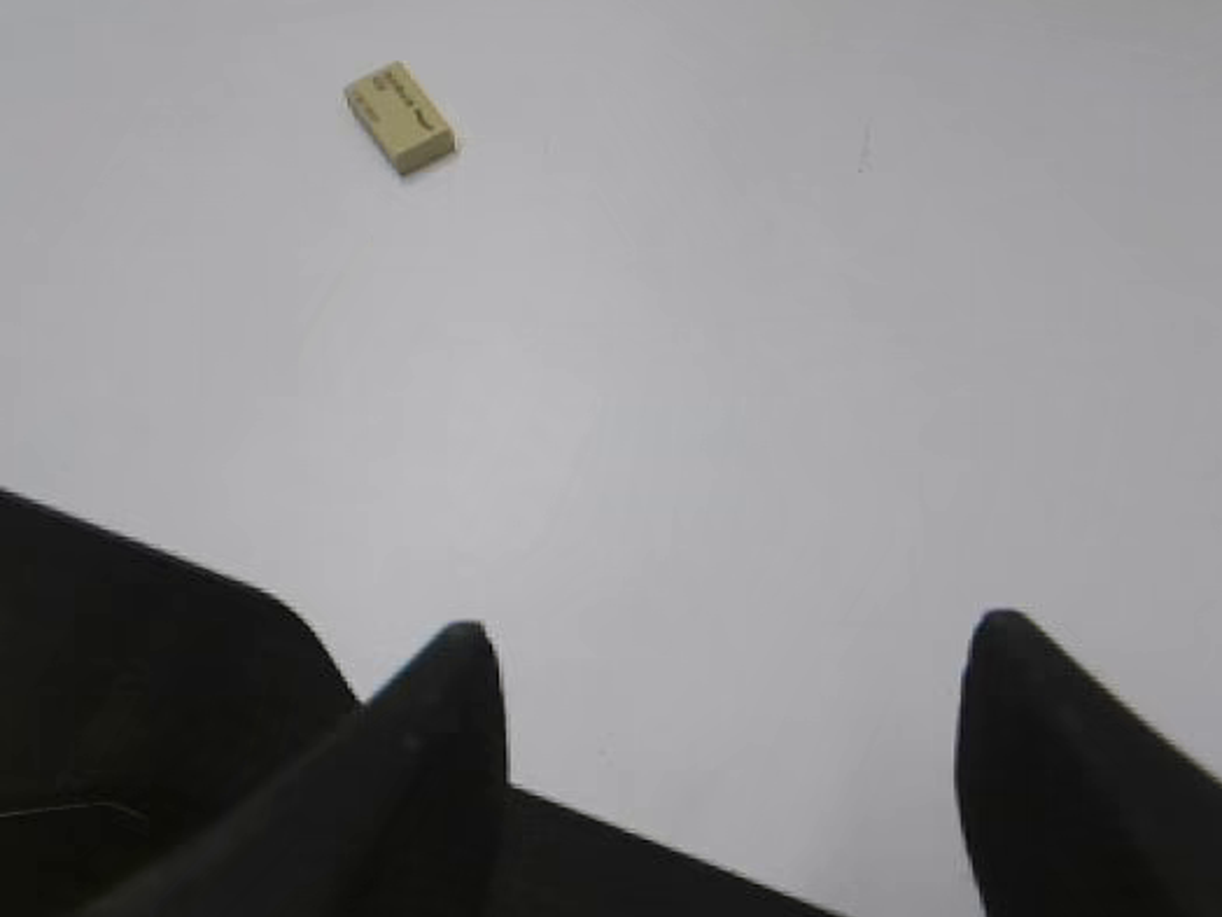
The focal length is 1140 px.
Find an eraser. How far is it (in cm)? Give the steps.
Location: (390, 101)
Opposite edges: (369, 74), (430, 159)
Size in the image = √((430 − 369)² + (159 − 74)²) = 105 px
Physical size ≈ 3.4 cm
Distance = focal length × physical size ÷ size in the image = 1140 × 3.4 ÷ 105 = 36.9 cm
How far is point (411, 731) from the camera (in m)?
0.09
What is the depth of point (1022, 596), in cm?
33.6
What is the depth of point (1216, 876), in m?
0.07
